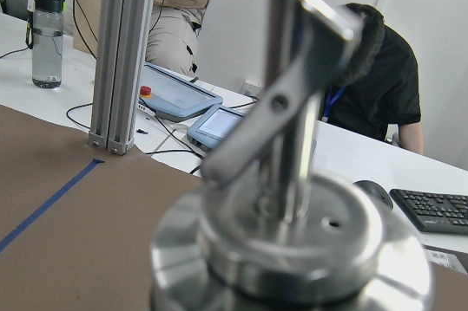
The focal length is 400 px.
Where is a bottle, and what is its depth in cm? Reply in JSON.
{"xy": [48, 24], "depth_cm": 93.9}
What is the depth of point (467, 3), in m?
2.079
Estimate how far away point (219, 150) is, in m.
0.123
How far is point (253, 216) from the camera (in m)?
0.142
